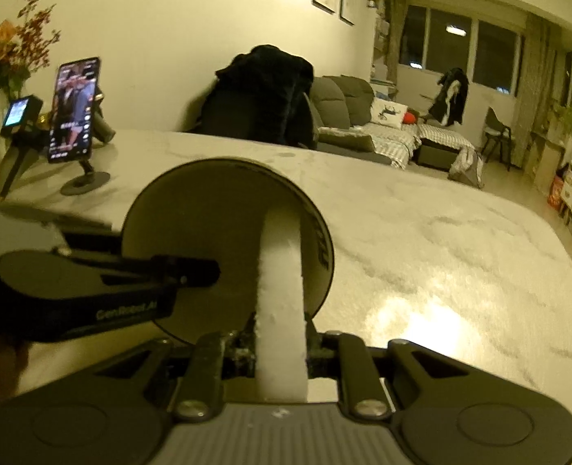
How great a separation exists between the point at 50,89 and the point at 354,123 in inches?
98.76

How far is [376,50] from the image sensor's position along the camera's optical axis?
3.94 meters

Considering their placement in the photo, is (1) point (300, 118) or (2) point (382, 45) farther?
(2) point (382, 45)

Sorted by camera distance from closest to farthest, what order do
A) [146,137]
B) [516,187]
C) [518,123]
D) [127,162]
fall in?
1. [127,162]
2. [146,137]
3. [516,187]
4. [518,123]

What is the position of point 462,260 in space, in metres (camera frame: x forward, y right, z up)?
(0.284, 0.187, -0.028)

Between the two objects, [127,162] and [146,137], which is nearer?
[127,162]

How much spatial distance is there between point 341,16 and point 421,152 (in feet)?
5.62

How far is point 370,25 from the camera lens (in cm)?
343.1

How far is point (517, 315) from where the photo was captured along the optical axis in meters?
0.21

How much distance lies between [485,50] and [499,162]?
6.438 ft

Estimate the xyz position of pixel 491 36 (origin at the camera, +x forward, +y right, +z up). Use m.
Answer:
(3.445, 3.454, 3.366)

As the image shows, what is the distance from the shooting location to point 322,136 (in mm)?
1334

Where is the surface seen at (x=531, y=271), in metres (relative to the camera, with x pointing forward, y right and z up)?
(0.271, 0.290, -0.041)

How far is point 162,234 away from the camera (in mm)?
143

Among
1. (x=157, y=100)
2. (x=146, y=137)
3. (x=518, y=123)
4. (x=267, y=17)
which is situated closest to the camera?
(x=146, y=137)

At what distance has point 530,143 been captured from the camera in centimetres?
371.0

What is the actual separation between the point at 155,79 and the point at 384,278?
1205mm

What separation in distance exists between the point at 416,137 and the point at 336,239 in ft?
10.19

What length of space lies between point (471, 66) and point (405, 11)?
1428mm

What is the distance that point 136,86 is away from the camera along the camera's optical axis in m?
0.98

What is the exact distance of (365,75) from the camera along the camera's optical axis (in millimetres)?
3710

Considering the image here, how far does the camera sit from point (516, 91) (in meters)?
3.63

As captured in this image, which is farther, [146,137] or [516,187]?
[516,187]
